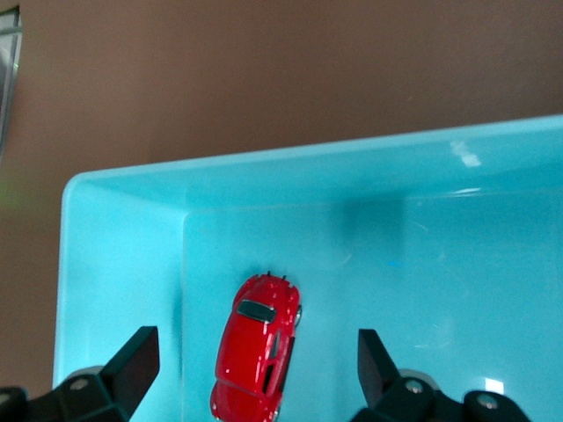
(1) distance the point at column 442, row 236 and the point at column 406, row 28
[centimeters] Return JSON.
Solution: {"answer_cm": 15.9}
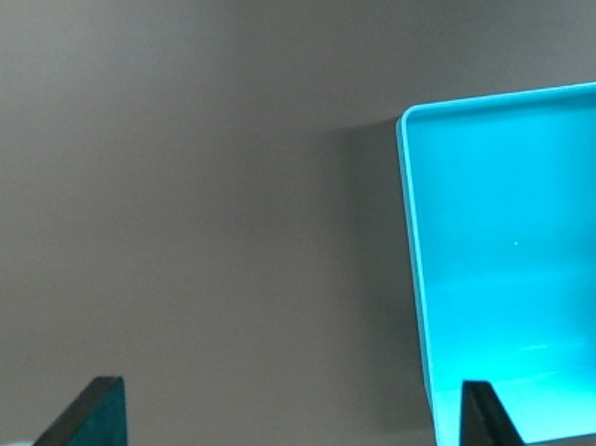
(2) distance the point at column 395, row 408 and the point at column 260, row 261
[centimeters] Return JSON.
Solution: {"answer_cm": 21.4}
